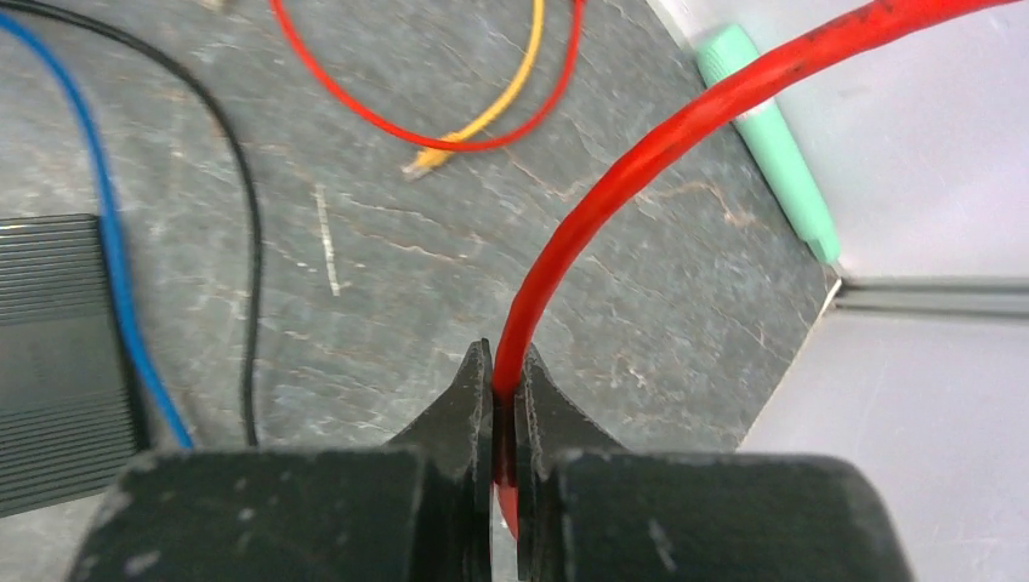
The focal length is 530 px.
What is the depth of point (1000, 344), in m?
0.41
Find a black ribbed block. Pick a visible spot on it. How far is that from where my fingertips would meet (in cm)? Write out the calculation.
Where the fingertips would meet: at (506, 351), depth ≈ 15.0 cm
Black ribbed block: at (73, 423), depth ≈ 25.5 cm
Forward = object depth - fingertip depth = 25.5 - 15.0 = 10.5 cm
Right of the fingertips ≈ -21.4 cm
Down from the fingertips ≈ 4.8 cm
Straight-line distance = sqrt(forward^2 + right^2 + down^2) = sqrt(10.5^2 + (-21.4)^2 + 4.8^2) = 24.3 cm
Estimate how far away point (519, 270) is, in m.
0.38
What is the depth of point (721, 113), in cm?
8.2
